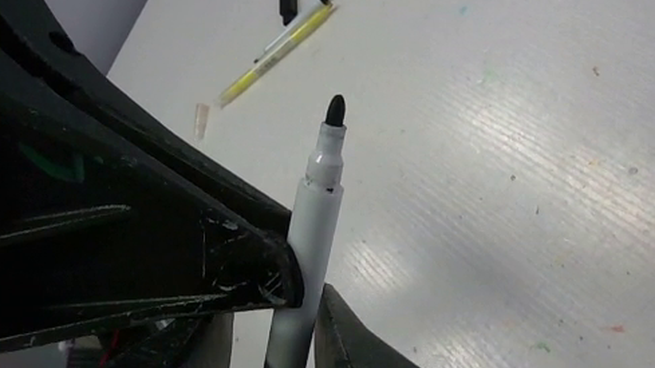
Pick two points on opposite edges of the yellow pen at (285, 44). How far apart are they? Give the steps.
Actual size ≈ 14.2 cm
Opposite edges: (222, 108), (329, 0)
Size in the image = sqrt((329 - 222)^2 + (108 - 0)^2) = 152 px
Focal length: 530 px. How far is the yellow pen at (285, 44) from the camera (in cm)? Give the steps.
Depth = focal length * actual size / size in the image = 530 * 14.2 / 152 = 49.5 cm
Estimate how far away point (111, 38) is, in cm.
68.6
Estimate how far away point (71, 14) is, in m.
0.641
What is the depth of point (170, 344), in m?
0.098
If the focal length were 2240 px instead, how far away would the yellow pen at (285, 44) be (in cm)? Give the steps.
Depth = focal length * actual size / size in the image = 2240 * 14.2 / 152 = 209.3 cm
